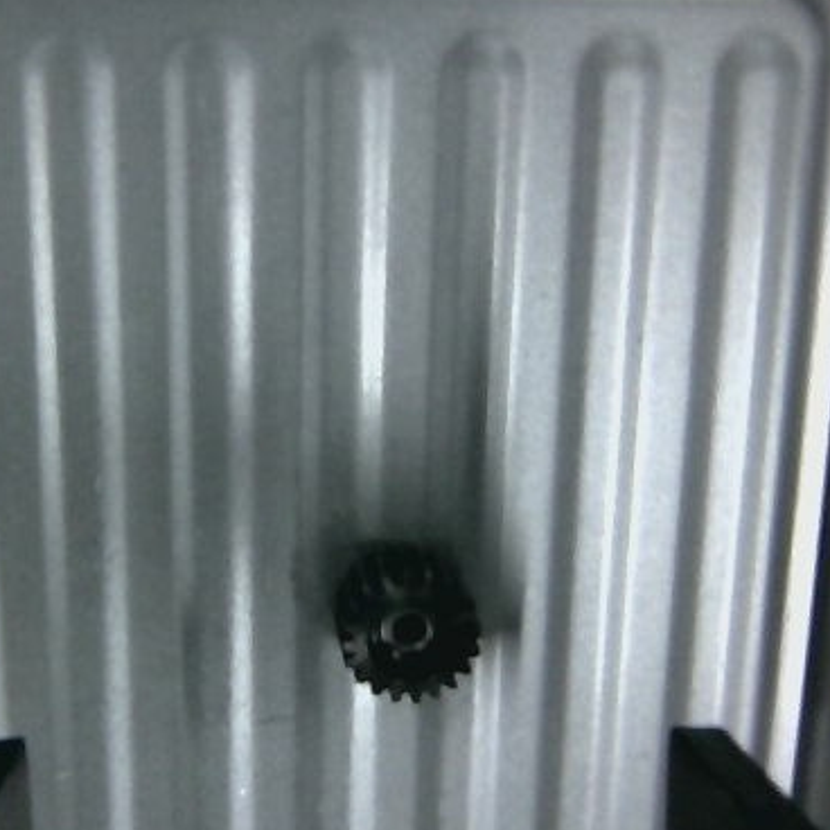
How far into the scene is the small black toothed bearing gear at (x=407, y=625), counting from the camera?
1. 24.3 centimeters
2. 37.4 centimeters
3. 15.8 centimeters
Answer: 3. 15.8 centimeters
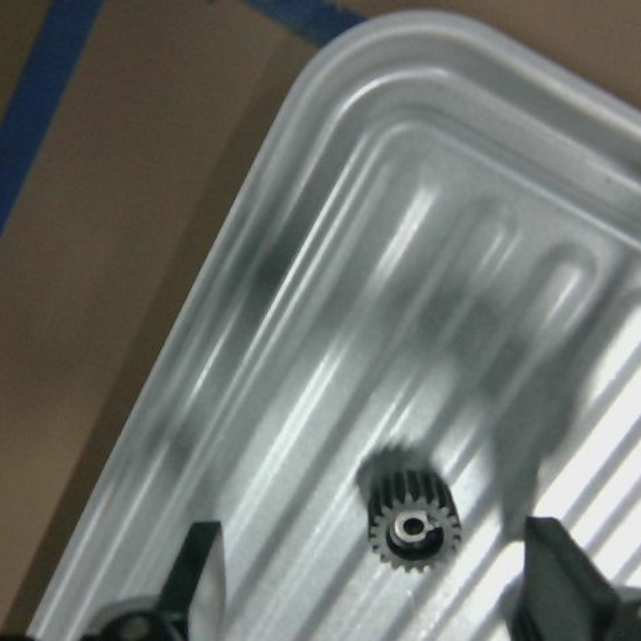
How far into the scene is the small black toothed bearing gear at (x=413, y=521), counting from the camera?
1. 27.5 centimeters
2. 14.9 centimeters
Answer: 2. 14.9 centimeters
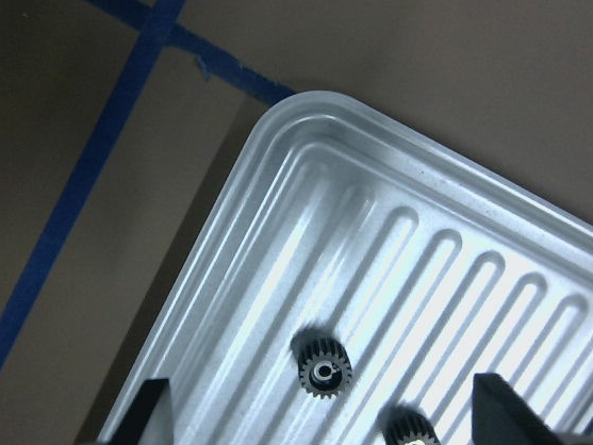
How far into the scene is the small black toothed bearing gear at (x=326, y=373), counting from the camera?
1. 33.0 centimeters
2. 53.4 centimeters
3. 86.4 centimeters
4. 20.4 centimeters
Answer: 4. 20.4 centimeters
